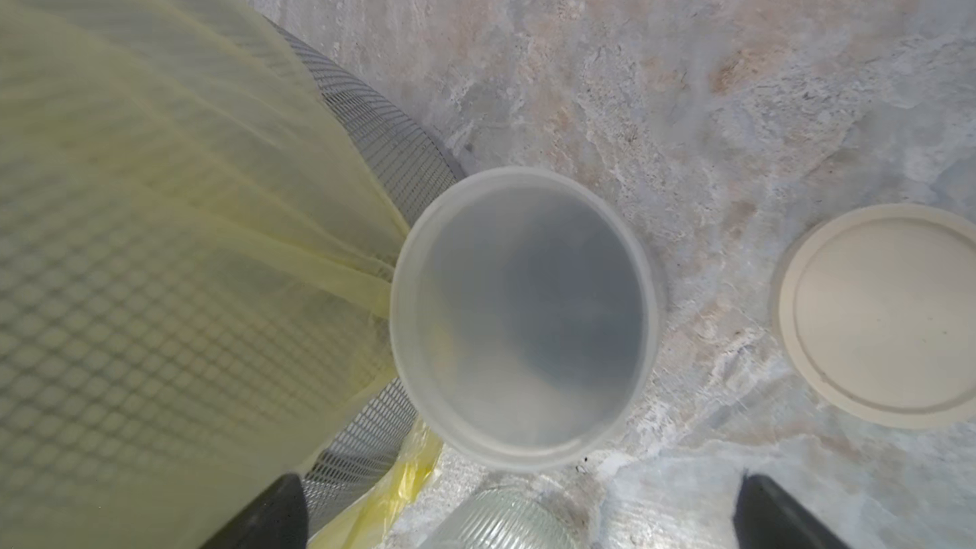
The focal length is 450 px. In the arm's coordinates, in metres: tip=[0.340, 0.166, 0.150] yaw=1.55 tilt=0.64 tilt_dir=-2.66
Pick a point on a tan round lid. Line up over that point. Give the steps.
Tan round lid: at (902, 295)
Going straight down, the gripper lands at: (578, 444)
Error right in the picture ≈ 0.108 m
Error up in the picture ≈ 0.040 m
Picture right, in the arm's axes = (cos(yaw), sin(yaw)) = (cos(1.55), sin(1.55)) = (0.021, 1.000)
Picture up, in the arm's axes = (-sin(yaw), cos(yaw)) = (-1.000, 0.021)
Move = error right × picture right + error up × picture up = 0.108 × (0.021, 1.000) + 0.040 × (-1.000, 0.021) = (-0.038, 0.109) m
New position = tip + move = (0.340, 0.166) + (-0.038, 0.109) = (0.302, 0.275) m
Length of the move = √((-0.038)² + 0.109²) = 0.115 m
Already lined up (within 0.02 m)? 0.115 ≥ 0.02, so no
